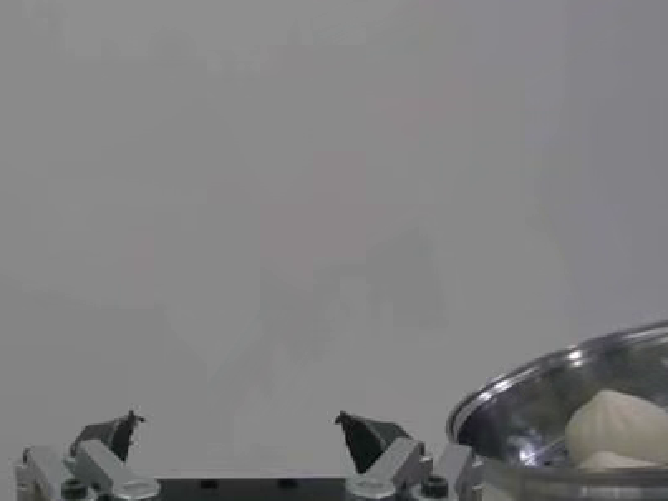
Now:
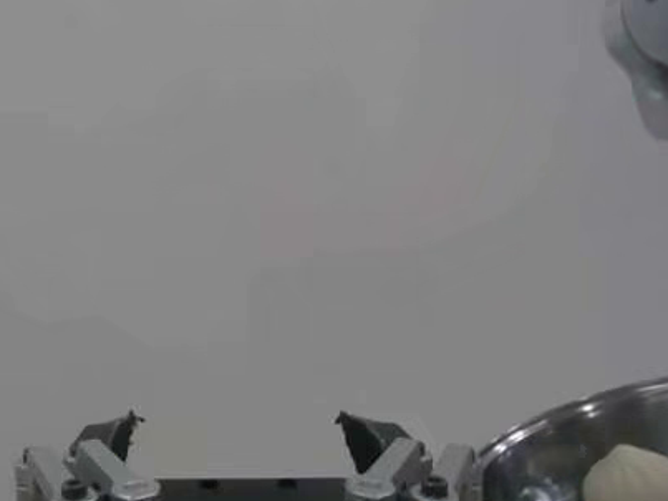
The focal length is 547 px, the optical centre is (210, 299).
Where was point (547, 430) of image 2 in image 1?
[533, 379]
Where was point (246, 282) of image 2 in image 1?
[230, 239]
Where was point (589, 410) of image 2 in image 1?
[575, 359]
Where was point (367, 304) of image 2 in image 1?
[353, 260]
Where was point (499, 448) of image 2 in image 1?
[485, 396]
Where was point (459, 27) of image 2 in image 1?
out of view
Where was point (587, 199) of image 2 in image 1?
[577, 151]
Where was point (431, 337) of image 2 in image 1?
[418, 293]
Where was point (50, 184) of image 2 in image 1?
[29, 140]
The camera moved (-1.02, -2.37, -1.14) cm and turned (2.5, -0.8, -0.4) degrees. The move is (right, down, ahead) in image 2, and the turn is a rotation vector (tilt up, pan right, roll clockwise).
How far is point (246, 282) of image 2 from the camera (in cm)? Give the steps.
In image 1: (230, 239)
Lens distortion: small
Without the rotation = (230, 239) rotated by (-2.5, 0.8, 0.4) degrees = (238, 263)
Parallax in y = 263 - 282 = -19 px
Pixels from centre = 263 - 299 = -36 px
Depth = (focal length · move down - pixels from centre · move ahead) / parallax = (547 · (-2.37) - (-36) · (-1.14)) / (-19) = (-1296.39 - 41.04) / (-19) = -1337.43 / (-19) = 70.4 cm
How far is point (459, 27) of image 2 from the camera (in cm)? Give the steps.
In image 1: out of view, so can't triangulate
Depth ≈ 66.6 cm
